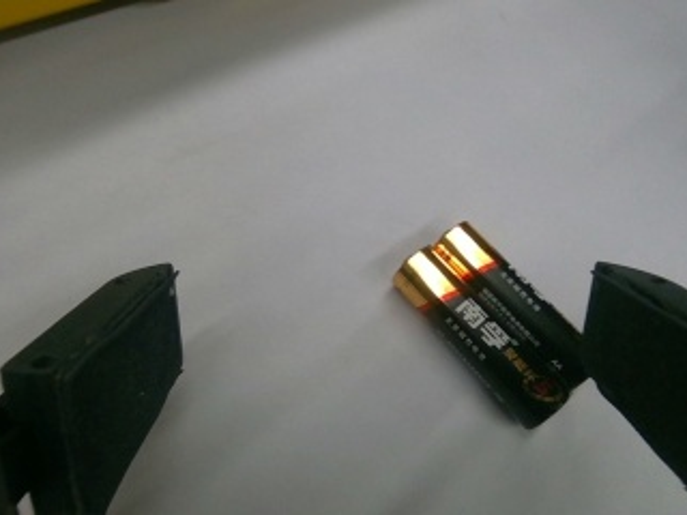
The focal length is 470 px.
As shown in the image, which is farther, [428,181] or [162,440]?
[428,181]

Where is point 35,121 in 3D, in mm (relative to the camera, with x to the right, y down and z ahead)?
(-92, -41, 136)

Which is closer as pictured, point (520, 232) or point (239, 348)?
point (239, 348)

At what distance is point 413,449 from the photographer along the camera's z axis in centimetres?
10.7

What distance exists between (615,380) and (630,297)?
17mm

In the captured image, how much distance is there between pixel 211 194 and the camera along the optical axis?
13.3cm

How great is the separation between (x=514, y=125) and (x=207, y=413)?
13.8 cm

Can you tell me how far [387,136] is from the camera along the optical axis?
155 mm

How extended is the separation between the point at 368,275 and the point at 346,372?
1.09 inches

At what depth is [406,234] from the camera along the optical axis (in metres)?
0.136

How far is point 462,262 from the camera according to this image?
0.124 m

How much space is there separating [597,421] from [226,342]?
9.4 cm

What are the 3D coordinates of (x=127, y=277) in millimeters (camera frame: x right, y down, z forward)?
(-40, 4, 84)

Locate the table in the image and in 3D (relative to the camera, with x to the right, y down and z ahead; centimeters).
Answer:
(308, 138), at (-1.1, -3.8, 14.9)

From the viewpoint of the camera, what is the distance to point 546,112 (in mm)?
173

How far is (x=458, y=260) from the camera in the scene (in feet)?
0.409

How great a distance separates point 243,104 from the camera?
0.152 metres

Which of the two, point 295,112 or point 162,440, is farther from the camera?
point 295,112
